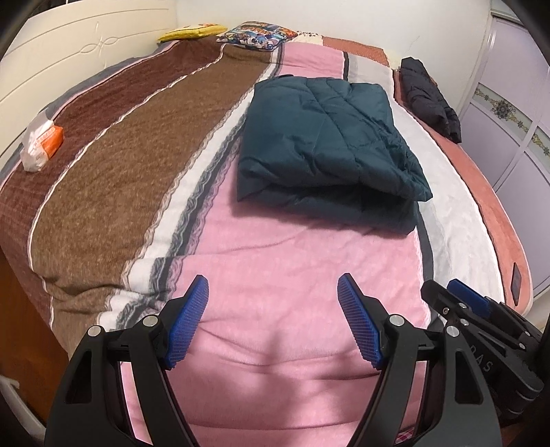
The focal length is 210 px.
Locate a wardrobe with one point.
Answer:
(508, 113)

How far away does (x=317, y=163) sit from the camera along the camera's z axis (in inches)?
8.56

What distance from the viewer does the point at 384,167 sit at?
0.217m

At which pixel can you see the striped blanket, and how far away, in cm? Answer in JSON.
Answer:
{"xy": [113, 165], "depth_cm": 29.0}

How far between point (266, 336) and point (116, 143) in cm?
44.0

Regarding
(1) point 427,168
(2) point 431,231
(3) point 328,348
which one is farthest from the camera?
(1) point 427,168

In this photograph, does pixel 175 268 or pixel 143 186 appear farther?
pixel 143 186

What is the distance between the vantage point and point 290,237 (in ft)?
0.877

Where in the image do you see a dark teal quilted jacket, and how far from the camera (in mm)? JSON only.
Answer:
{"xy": [326, 140], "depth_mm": 222}

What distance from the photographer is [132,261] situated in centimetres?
20.9

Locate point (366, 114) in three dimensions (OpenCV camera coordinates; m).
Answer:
(0.132, -0.156, 0.249)

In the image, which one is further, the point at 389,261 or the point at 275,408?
the point at 389,261

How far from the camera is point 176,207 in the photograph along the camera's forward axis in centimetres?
26.5

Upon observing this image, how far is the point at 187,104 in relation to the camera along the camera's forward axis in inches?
17.33

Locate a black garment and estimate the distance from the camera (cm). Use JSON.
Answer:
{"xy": [429, 95], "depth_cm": 77.1}

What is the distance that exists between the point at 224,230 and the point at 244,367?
16.1 cm

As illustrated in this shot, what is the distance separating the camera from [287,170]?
0.223 meters

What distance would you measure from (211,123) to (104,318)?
0.396 meters

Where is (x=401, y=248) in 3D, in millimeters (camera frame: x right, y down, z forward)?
(195, 35, 279)

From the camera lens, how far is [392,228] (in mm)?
277

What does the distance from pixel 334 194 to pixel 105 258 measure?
0.298 m
